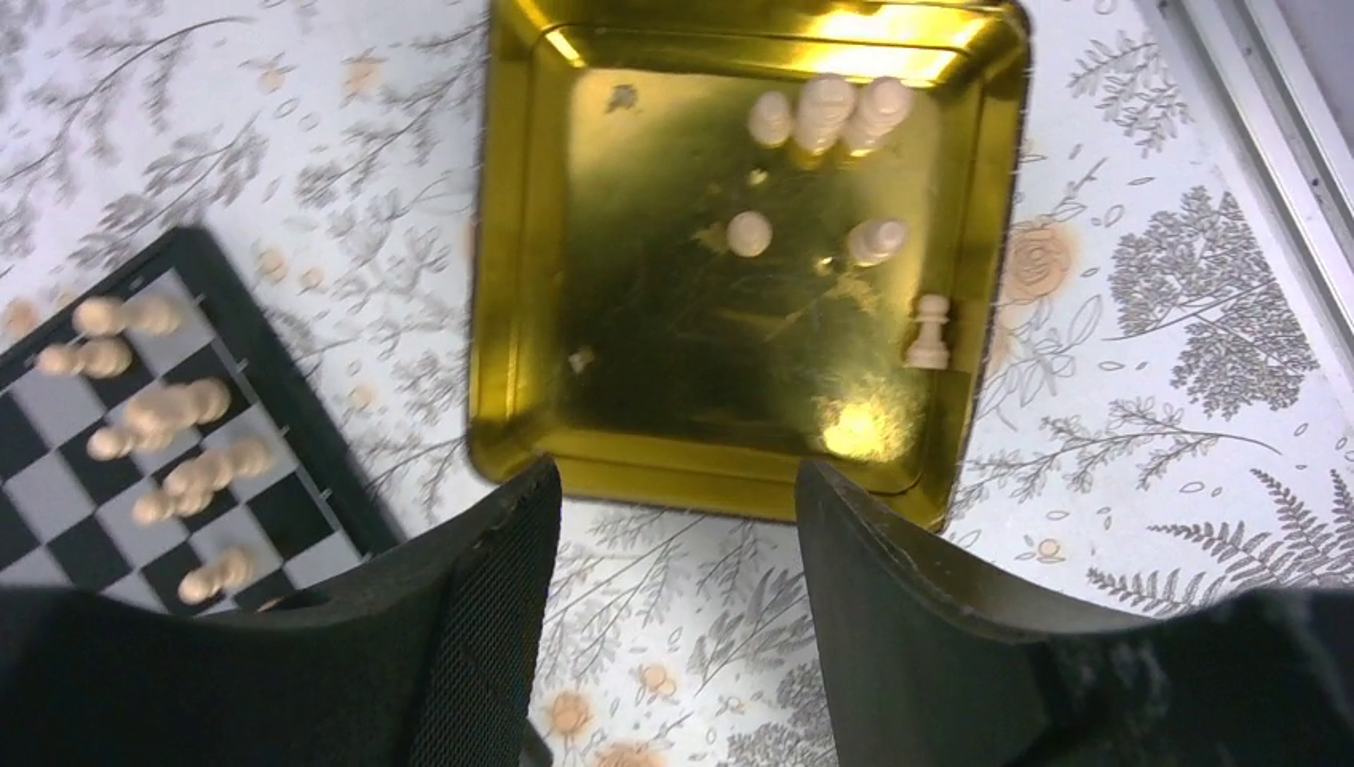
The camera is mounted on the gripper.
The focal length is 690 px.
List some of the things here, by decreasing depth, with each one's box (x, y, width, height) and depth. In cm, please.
black and white chessboard: [0, 229, 398, 386], 29.1 cm
white chess piece: [177, 548, 77, 56], 28.8 cm
white chess piece: [35, 339, 98, 40], 27.7 cm
gold metal tray: [468, 0, 562, 527], 27.6 cm
white chess piece: [72, 296, 110, 41], 27.3 cm
white chess piece: [131, 489, 80, 37], 26.7 cm
white chess piece: [86, 427, 86, 33], 26.6 cm
white chess piece: [125, 379, 105, 54], 26.1 cm
white chess piece: [726, 211, 47, 46], 25.9 cm
white chess piece: [164, 438, 107, 59], 25.6 cm
white chess piece: [905, 294, 45, 75], 25.4 cm
white chess piece: [747, 91, 47, 58], 23.8 cm
white chess piece: [846, 217, 61, 48], 23.8 cm
white chess piece: [841, 77, 74, 75], 21.1 cm
white chess piece: [792, 74, 64, 81], 20.8 cm

